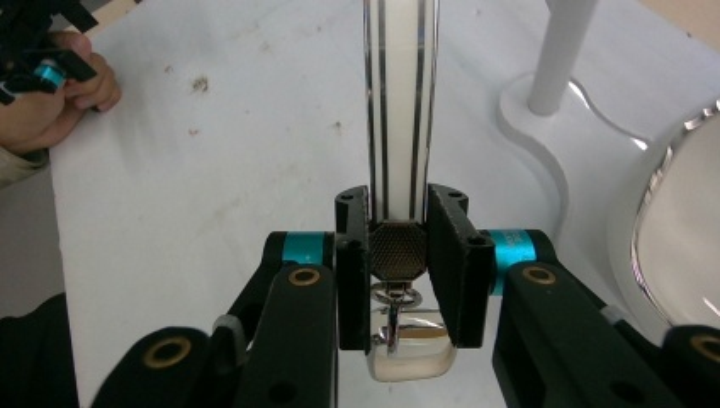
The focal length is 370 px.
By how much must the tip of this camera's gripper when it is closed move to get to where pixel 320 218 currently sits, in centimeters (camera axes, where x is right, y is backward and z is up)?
(-3.8, -15.8, -0.4)

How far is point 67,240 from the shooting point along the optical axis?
0.318 m

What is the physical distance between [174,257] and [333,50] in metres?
0.223

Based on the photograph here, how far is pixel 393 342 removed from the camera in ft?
0.319

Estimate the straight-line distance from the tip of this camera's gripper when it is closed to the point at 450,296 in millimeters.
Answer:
37

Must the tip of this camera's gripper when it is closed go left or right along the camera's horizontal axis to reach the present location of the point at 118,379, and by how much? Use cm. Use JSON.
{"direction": "left", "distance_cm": 4.0}

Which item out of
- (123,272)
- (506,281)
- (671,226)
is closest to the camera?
(506,281)

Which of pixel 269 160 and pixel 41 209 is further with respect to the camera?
pixel 41 209

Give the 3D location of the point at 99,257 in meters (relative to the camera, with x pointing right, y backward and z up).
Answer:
(-0.214, -0.302, -0.044)

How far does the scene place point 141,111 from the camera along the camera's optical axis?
14.24 inches

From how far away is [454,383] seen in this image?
8.26 inches

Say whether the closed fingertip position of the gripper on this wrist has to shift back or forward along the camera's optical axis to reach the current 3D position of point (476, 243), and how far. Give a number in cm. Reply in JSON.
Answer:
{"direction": "back", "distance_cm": 3.7}

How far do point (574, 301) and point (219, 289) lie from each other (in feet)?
0.823

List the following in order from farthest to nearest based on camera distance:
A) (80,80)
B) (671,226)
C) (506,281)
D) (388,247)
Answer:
(80,80) > (671,226) > (388,247) > (506,281)

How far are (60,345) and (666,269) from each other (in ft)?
1.342

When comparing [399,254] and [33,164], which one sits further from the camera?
[33,164]

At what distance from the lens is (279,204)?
0.927ft

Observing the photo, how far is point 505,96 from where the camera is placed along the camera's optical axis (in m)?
0.261

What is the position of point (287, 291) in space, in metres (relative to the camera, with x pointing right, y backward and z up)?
(-0.012, -0.062, -0.015)

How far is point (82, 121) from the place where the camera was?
1.235 feet

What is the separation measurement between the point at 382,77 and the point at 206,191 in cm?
26.4

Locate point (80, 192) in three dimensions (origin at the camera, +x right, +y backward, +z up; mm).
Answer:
(-256, -337, 10)

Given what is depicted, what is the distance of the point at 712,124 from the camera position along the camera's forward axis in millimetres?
146

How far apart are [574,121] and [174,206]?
0.307 meters

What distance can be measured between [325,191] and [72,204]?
0.241 metres

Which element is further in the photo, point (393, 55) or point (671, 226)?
point (671, 226)

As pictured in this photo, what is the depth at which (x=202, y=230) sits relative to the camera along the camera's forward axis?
29.0cm
